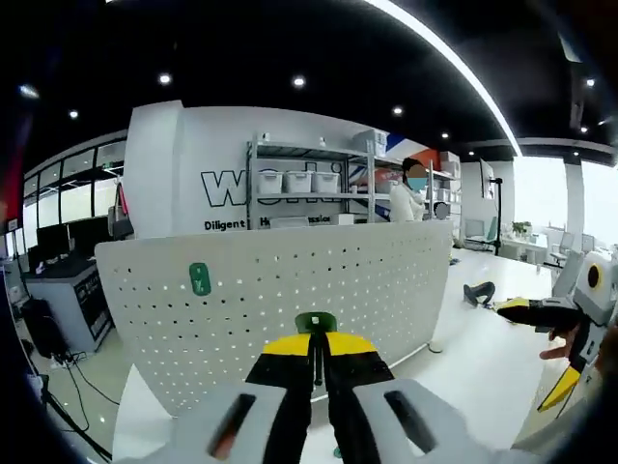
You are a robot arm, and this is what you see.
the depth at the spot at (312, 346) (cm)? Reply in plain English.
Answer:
The spot at (312, 346) is at a depth of 9.8cm.
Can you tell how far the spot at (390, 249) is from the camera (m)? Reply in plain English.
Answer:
The z-distance from the camera to the spot at (390, 249) is 0.344m.
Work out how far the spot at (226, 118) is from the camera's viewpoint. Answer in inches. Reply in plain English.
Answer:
Along the camera's viewing axis, the spot at (226, 118) is 87.0in out.
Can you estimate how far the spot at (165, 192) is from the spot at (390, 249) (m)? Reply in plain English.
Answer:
The distance of the spot at (390, 249) from the spot at (165, 192) is about 2.417m.
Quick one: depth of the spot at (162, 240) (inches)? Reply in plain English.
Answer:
The range from the camera to the spot at (162, 240) is 7.8in.
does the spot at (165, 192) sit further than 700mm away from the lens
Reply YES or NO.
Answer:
YES
